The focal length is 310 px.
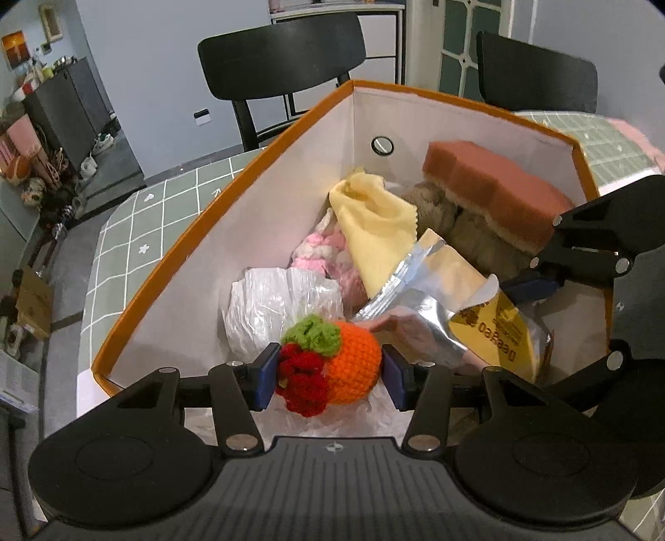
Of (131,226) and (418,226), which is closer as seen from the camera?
(418,226)

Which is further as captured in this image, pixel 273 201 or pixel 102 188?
pixel 102 188

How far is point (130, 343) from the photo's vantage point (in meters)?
0.116

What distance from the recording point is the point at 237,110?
66.9cm

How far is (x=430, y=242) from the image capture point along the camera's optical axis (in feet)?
0.567

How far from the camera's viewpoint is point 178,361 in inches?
5.83

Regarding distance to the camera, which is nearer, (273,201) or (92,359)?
(273,201)

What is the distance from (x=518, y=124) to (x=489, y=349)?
0.648 feet

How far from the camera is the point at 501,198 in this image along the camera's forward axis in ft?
0.592

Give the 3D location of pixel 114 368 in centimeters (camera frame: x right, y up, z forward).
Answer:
(-9.8, -4.0, 10.7)

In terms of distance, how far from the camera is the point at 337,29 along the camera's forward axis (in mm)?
595

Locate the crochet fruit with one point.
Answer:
(345, 366)

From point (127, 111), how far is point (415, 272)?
1.801 metres

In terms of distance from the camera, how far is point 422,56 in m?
1.477

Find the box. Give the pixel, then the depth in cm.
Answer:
(233,200), 16.2 cm

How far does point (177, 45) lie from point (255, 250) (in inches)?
62.68

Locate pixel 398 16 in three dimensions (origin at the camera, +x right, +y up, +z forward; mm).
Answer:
(373, 1535, 1312)

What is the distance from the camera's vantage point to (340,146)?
271mm

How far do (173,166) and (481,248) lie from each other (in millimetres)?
1893
